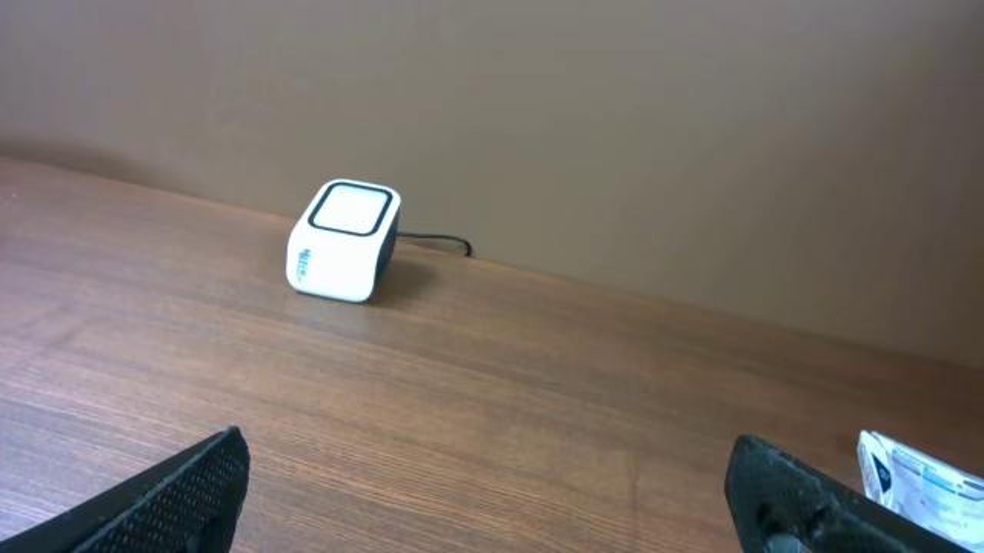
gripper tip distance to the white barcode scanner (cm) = 41.9
